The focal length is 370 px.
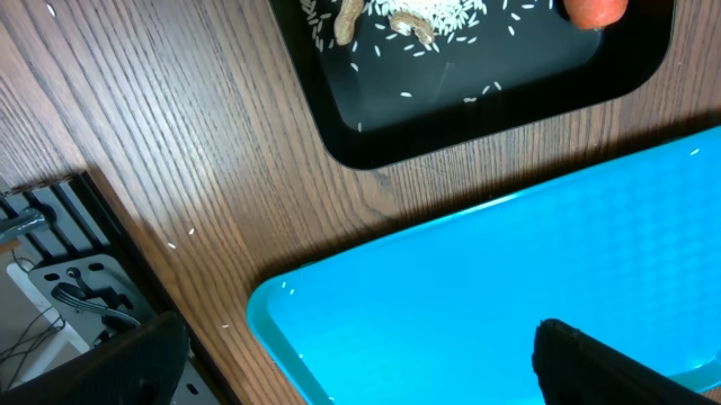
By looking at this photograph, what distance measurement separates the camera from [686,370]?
0.370 metres

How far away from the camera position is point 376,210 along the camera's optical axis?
27.6 centimetres

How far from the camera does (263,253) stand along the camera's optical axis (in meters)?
0.293

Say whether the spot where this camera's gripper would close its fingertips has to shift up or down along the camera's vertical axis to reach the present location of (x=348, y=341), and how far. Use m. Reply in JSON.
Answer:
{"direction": "down", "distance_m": 0.094}

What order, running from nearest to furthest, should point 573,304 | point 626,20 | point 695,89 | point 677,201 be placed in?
point 626,20
point 695,89
point 677,201
point 573,304

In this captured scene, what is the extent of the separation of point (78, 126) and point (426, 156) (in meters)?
0.233

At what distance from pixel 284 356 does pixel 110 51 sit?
0.269 meters

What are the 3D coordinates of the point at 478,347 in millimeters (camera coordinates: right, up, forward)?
(111, -137, 348)

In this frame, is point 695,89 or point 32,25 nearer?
point 32,25

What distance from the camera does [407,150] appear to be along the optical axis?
0.228 m

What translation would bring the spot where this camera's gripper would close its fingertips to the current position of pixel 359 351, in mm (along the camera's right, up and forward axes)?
(-1, -107, 251)

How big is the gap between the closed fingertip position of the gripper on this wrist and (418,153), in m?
0.147

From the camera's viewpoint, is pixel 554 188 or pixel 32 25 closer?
pixel 32 25

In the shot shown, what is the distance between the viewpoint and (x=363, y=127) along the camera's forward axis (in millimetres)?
240

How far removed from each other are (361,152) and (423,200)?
0.219 feet

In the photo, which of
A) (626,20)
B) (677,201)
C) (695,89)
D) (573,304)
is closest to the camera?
(626,20)

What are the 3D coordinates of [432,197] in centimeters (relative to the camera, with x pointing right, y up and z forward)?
(5.2, 0.5, 27.2)

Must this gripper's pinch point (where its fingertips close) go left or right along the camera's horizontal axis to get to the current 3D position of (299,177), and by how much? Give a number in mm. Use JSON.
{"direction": "left", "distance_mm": 44}

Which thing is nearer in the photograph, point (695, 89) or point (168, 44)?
point (168, 44)

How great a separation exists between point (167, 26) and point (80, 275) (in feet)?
0.624

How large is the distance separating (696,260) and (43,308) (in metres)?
0.546

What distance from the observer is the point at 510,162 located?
10.26 inches

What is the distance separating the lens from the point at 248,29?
0.704ft

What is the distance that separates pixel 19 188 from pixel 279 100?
19.9cm

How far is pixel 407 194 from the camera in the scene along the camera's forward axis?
270 millimetres

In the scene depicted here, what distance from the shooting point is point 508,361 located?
1.178 feet

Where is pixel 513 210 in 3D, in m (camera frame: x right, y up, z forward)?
(0.115, -0.005, 0.277)
